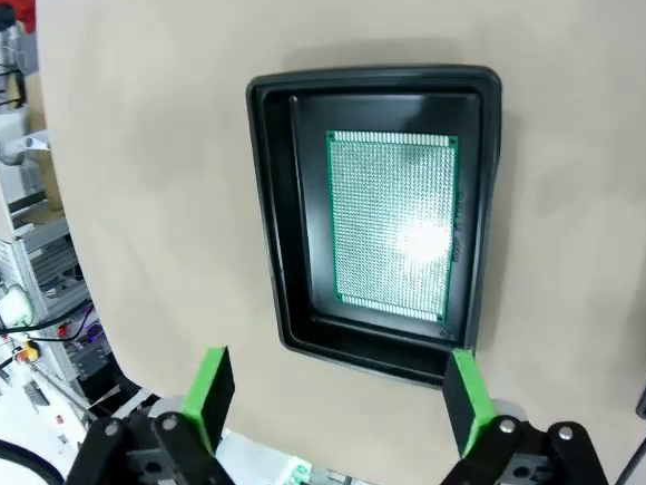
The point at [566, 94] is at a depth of 16 centimeters.
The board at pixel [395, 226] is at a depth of 24 centimeters.
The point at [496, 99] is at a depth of 16 centimeters.
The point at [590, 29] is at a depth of 14 centimeters.
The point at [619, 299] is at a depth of 19 centimeters.
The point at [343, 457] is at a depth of 36 centimeters.
